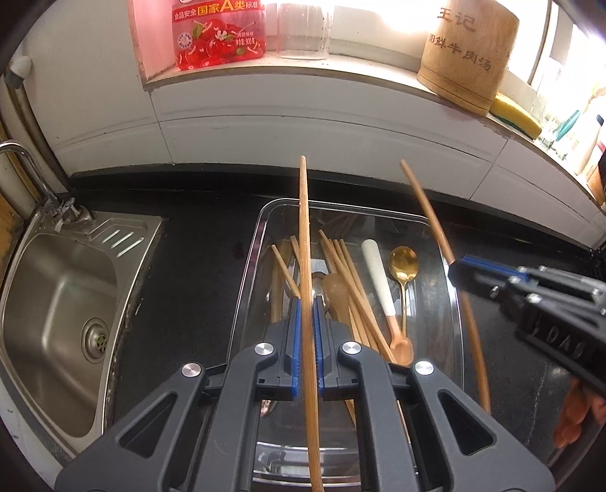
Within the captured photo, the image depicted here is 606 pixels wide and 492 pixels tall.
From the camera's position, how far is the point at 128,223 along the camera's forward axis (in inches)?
10.58

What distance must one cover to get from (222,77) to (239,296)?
21.9 centimetres

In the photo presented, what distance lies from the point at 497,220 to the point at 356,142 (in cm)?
26.7

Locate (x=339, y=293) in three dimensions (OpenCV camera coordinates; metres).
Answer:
(0.035, 0.048, 0.224)

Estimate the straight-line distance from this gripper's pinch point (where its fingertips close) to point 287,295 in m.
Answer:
0.094

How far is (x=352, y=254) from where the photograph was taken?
26.0 cm

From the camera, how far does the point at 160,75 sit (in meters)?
0.185

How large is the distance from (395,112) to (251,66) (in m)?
0.155

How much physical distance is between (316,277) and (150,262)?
204 millimetres

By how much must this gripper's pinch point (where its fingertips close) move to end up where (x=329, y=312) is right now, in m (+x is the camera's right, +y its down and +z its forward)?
(0.025, 0.030, 0.088)

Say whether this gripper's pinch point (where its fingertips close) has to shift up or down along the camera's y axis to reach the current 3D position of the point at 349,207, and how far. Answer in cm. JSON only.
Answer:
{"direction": "up", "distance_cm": 7.7}

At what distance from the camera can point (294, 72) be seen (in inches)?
7.05

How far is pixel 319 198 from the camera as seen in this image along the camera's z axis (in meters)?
0.301

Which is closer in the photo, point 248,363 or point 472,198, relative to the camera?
point 248,363

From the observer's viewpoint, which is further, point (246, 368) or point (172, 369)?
point (172, 369)

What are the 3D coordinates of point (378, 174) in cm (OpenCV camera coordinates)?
(9.6, -9.0, 27.8)

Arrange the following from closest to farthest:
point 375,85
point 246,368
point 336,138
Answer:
point 246,368 → point 375,85 → point 336,138

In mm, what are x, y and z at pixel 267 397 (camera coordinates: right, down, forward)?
(-12, 52, 66)

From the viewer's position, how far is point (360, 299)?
0.220 metres

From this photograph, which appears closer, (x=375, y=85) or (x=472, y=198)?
(x=375, y=85)

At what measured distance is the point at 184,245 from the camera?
26.2 cm

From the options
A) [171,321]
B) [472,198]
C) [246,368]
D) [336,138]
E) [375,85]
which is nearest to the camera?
[246,368]

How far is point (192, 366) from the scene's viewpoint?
65 millimetres

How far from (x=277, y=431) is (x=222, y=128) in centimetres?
32.5

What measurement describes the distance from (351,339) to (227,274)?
18.8 cm

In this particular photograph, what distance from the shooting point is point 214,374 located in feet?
0.226

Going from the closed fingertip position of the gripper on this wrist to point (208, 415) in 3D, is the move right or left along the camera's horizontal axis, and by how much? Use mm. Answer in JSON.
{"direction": "left", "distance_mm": 31}
